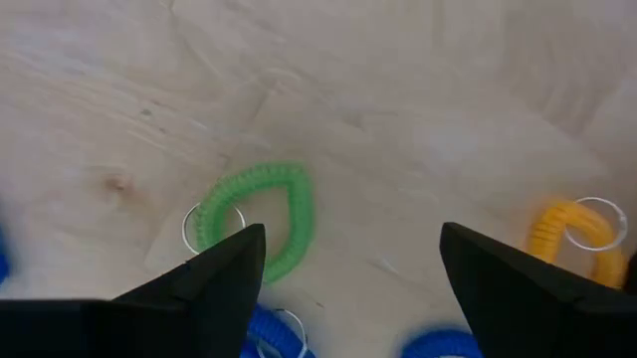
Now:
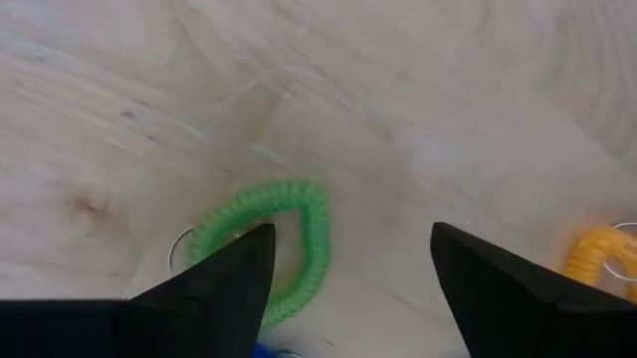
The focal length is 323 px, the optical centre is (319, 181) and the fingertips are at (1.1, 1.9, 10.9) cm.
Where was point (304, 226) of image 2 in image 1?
[291, 200]
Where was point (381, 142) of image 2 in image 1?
[353, 130]
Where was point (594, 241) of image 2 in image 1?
[555, 214]
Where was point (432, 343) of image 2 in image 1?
[410, 306]
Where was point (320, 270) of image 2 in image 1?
[305, 239]
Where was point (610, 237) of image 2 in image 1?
[570, 210]
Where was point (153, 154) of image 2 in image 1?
[166, 143]
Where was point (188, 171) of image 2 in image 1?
[194, 157]
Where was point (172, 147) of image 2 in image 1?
[180, 137]
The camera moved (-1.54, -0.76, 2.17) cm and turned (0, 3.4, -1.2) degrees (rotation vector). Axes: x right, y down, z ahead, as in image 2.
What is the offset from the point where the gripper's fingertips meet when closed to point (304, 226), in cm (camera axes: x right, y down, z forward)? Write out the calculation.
Match in image 1: (291, 200)
Lens distortion: small
With the camera's turn undone = (291, 200) rotated by (0, -3.4, 1.2) degrees = (271, 199)
Parallax in x = 271 - 304 = -33 px
Pixels from centre = 271 - 319 = -48 px
Depth = (focal length * move right - pixels from centre * move ahead) / parallax = (323 * (-1.54) - (-48) * 2.17) / (-33) = (-497.42 - (-104.16)) / (-33) = -393.26 / (-33) = 11.9 cm
Right of the camera = (x - centre x) * depth / focal length = (304 - 319) * 11.9 / 323 = -0.6 cm
Down from the camera = (y - centre y) * depth / focal length = (226 - 181) * 11.9 / 323 = 1.7 cm
From the fingertips = (right, down, depth) - fingertips = (-0.6, 1.7, 11.9) - (1.1, 1.9, 10.9) = (-1.7, -0.2, 1.0) cm
Between the fingers? maybe
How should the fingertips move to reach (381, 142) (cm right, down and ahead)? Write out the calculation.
Match in image 1: (353, 130)
Lens distortion: small
With the camera's turn undone = (353, 130) rotated by (0, -3.4, 1.2) degrees = (335, 131)
Parallax in x = 335 - 381 = -46 px
Pixels from centre = 335 - 319 = 16 px
Depth = (focal length * move right - pixels from centre * move ahead) / parallax = (323 * (-1.54) - 16 * 2.17) / (-46) = (-497.42 - 34.72) / (-46) = -532.14 / (-46) = 11.6 cm
Right of the camera = (x - centre x) * depth / focal length = (381 - 319) * 11.6 / 323 = 2.2 cm
Down from the camera = (y - centre y) * depth / focal length = (142 - 181) * 11.6 / 323 = -1.4 cm
From the fingertips = (right, down, depth) - fingertips = (2.2, -1.4, 11.6) - (1.1, 1.9, 10.9) = (1.1, -3.3, 0.7) cm
Between the fingers? no
